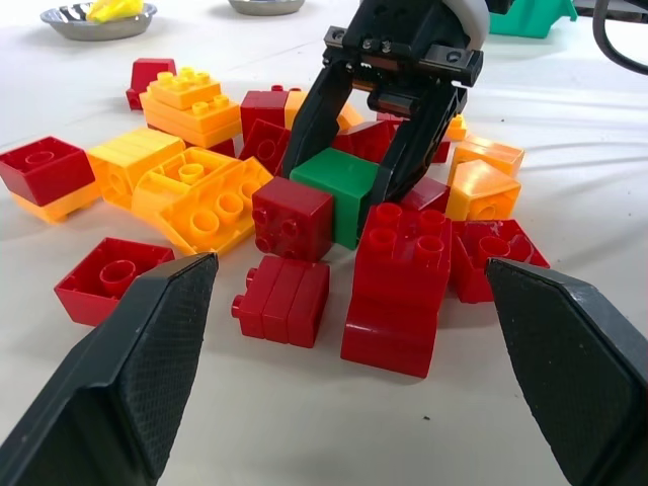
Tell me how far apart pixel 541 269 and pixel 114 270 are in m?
0.149

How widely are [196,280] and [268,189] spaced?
0.099 metres

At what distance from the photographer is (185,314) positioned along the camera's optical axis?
0.081 metres

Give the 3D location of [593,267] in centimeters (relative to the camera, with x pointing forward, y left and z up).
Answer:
(20.2, -13.8, -1.2)

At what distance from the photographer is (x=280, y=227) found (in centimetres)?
17.8

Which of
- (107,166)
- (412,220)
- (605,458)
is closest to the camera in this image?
(605,458)

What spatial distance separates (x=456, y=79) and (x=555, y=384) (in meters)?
0.151

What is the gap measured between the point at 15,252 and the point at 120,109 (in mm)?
180

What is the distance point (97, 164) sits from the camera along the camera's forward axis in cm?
20.7

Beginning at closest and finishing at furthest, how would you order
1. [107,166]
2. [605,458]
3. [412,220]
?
[605,458] < [412,220] < [107,166]

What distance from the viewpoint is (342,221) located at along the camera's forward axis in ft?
0.627

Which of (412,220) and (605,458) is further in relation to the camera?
(412,220)

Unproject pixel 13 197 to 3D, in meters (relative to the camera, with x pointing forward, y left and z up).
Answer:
(0.217, 0.171, 0.026)

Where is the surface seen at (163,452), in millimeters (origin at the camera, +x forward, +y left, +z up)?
(69, 28, -37)

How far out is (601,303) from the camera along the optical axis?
2.81 inches

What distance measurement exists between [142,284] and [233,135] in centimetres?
20.3

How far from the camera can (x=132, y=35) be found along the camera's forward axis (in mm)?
511

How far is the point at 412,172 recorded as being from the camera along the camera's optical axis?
0.185 meters

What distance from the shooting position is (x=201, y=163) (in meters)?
0.217

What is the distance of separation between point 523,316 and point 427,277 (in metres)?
0.052

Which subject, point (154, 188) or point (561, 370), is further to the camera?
point (154, 188)

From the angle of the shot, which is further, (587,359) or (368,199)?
(368,199)

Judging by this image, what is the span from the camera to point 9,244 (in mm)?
210
